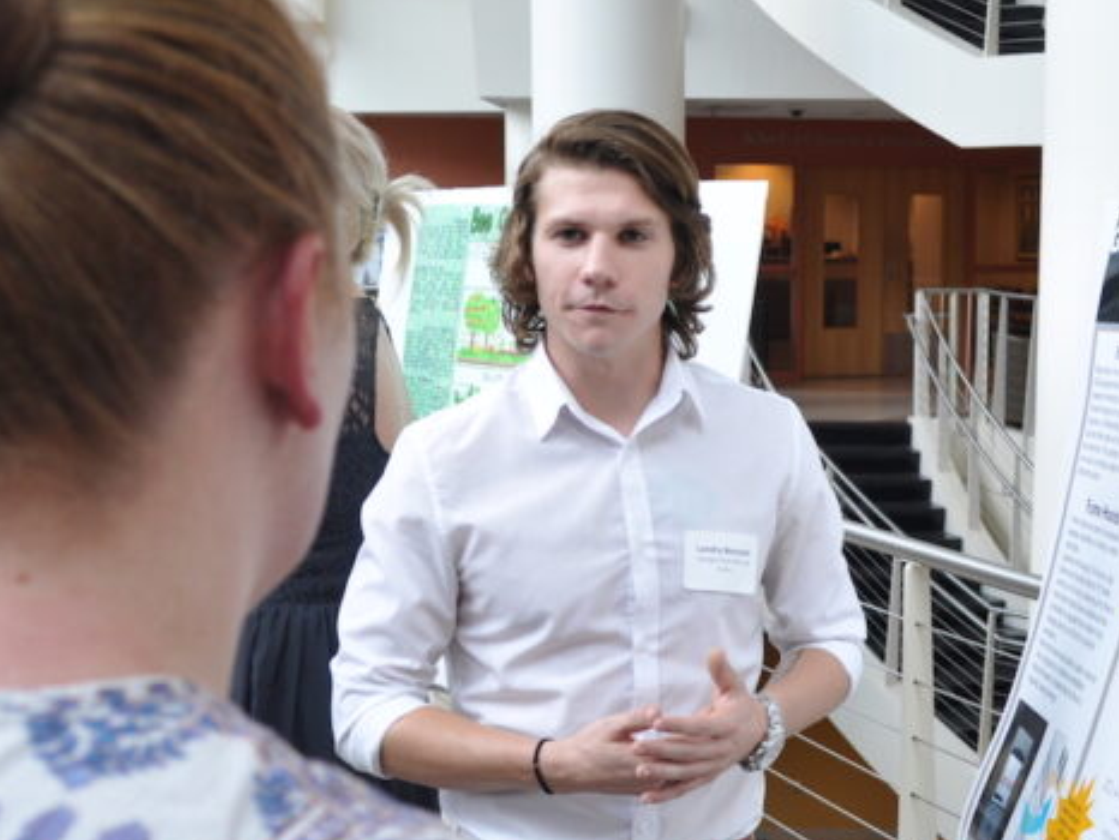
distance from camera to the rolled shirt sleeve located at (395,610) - 2.38 m.
